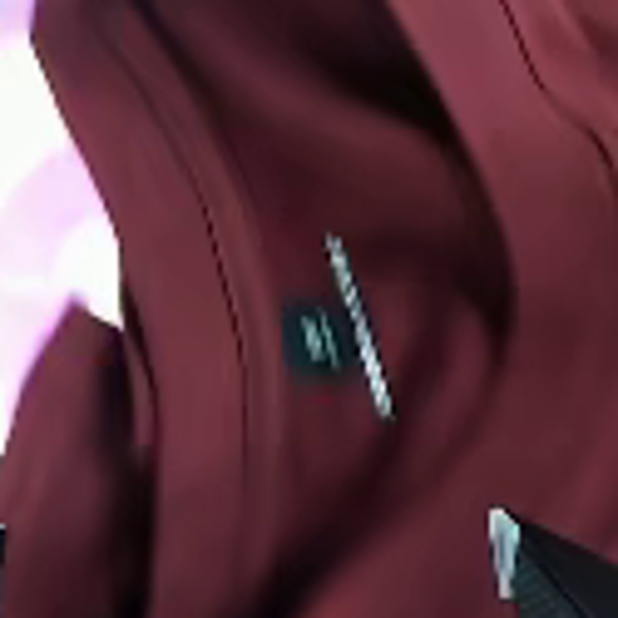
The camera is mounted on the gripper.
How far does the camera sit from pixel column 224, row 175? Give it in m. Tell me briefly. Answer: 0.277 m.
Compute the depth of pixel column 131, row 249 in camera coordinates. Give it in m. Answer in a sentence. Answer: It's about 0.271 m away.
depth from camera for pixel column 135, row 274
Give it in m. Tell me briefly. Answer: Close to 0.270 m.
